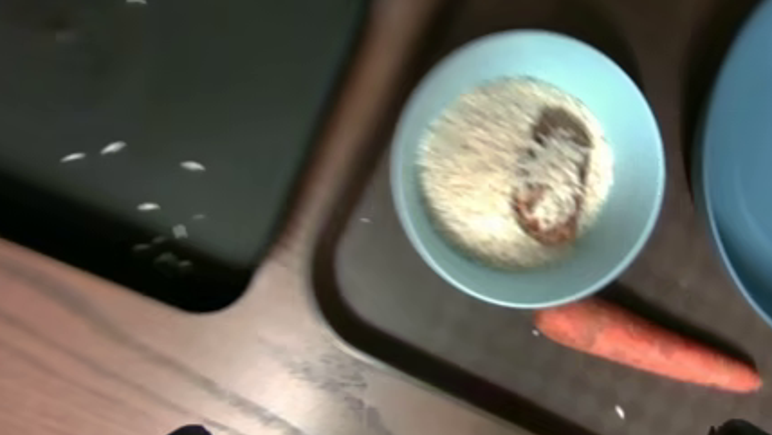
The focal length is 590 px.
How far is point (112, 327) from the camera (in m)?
0.294
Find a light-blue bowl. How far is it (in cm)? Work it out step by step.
Pixel: (538, 55)
Edges: (528, 31), (528, 307)
Span in the image = 307 - 31 = 276 px
Real span: about 12.2 cm
Depth = focal length * real span / span in the image = 590 * 12.2 / 276 = 26.1 cm
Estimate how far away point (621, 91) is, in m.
0.264
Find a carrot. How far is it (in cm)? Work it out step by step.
Pixel: (590, 325)
Edges: (641, 369), (656, 326)
Span in the image = sqrt((656 - 641)^2 + (369 - 326)^2) = 46 px
Real span: about 2.3 cm
Depth = focal length * real span / span in the image = 590 * 2.3 / 46 = 29.5 cm
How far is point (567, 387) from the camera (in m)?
0.317
